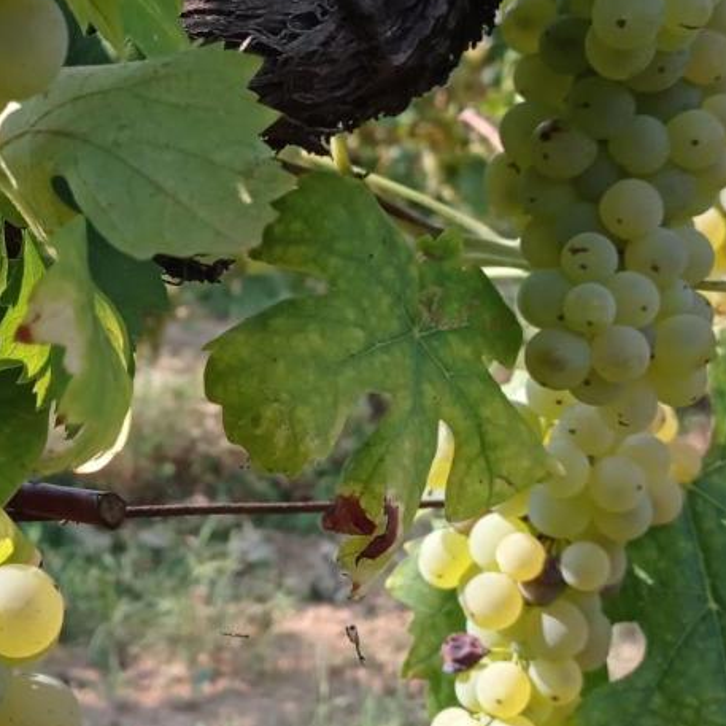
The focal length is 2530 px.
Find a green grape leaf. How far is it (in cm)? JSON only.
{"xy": [377, 351], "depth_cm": 59.7}
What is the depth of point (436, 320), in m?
0.614
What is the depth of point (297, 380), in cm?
57.7
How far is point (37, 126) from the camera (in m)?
0.490
